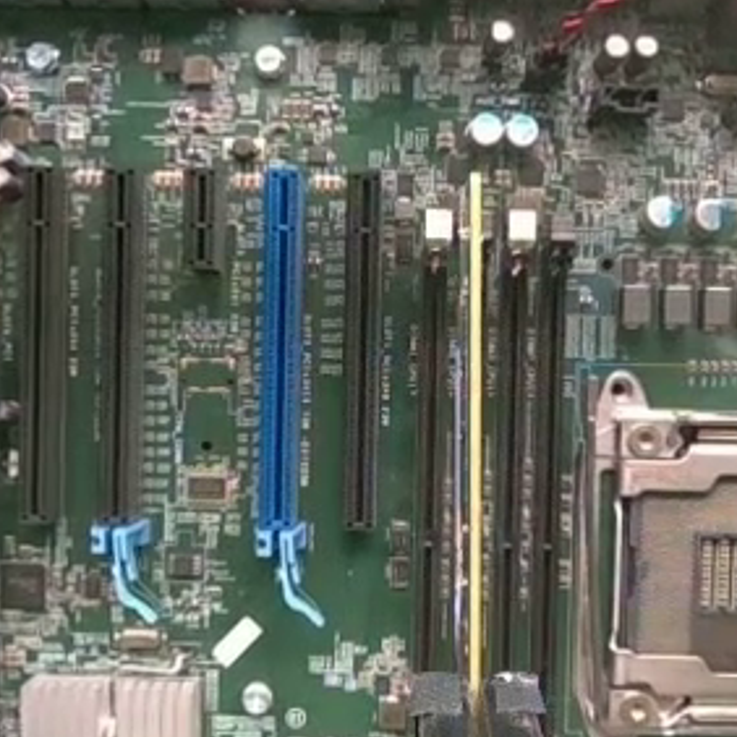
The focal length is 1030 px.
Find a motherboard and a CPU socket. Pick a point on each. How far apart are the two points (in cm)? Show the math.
Motherboard: pixel (552, 419), depth ≈ 27.2 cm
CPU socket: pixel (722, 568), depth ≈ 27.2 cm
Difference in the image plane ≈ 6.0 cm
Depth difference = 27.2 − 27.2 = 0.0 cm
Total distance = √(difference in the image plane² + depth difference²) = √(6.0² + 0.0²) = 6.0 cm
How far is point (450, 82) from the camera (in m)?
0.272
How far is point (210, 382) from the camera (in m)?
0.273
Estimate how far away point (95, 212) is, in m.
0.271
